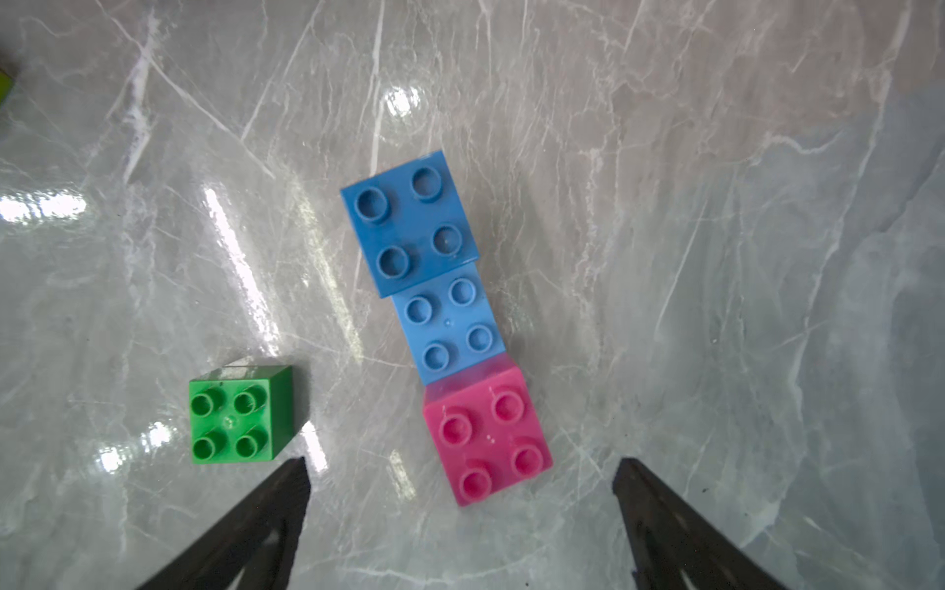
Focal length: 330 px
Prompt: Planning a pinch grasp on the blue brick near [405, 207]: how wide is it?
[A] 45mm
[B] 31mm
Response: B

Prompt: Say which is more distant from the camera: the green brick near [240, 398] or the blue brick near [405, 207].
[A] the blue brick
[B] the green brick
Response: B

